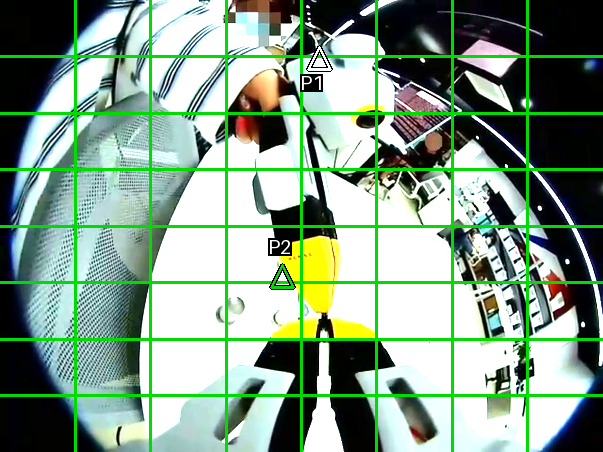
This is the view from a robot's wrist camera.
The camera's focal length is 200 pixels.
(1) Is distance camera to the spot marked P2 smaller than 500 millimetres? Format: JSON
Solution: {"answer": true}
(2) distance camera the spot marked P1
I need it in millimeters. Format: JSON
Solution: {"answer_mm": 90}
